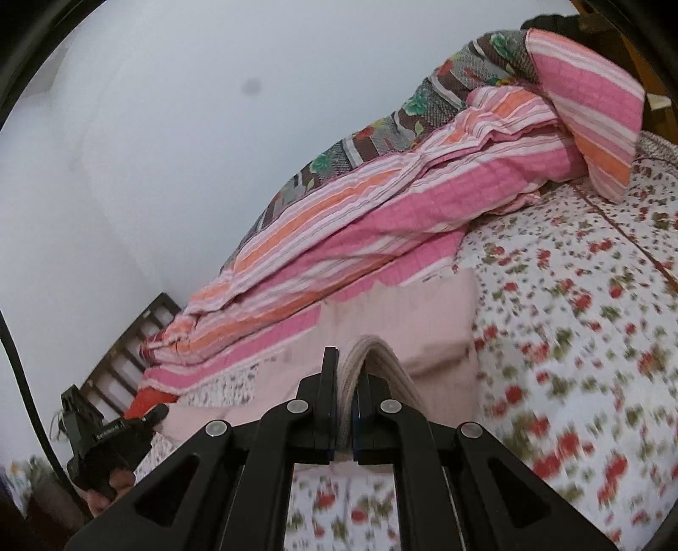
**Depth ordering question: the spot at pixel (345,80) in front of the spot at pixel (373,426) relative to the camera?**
nope

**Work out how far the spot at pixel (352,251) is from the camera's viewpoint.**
49.6 centimeters

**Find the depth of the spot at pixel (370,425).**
7.6 centimeters

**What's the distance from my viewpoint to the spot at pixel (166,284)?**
118.2 centimeters

